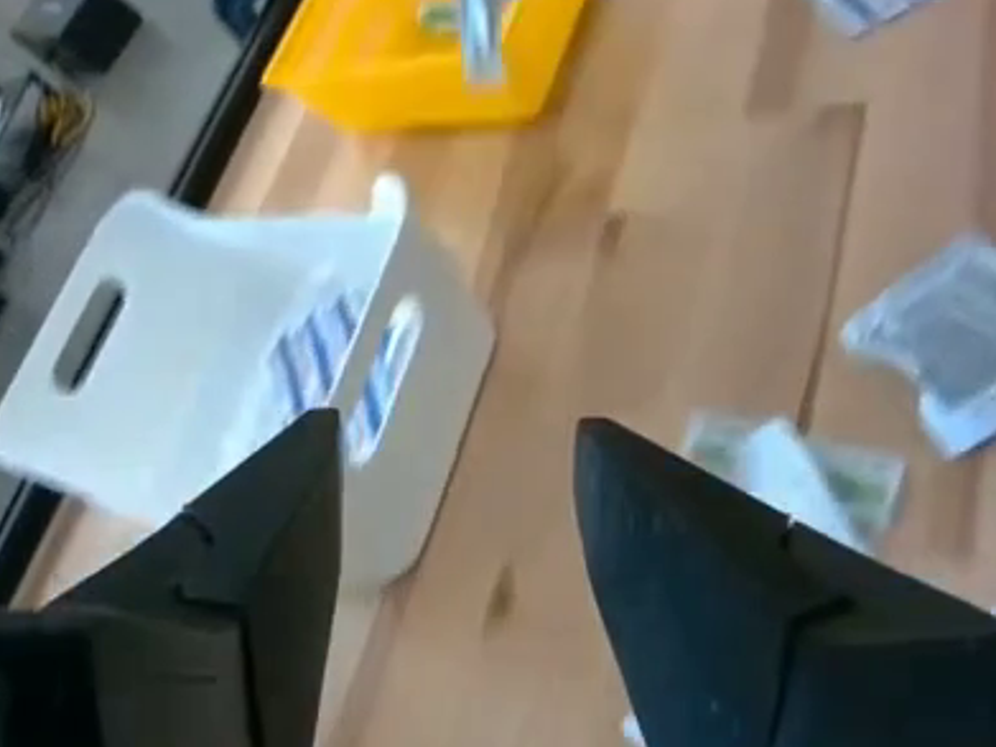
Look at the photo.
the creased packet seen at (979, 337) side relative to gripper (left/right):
right
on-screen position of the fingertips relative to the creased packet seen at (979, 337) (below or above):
below
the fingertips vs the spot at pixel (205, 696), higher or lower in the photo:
higher
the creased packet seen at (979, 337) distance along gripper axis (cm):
12
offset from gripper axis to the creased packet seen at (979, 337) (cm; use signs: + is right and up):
16, -3
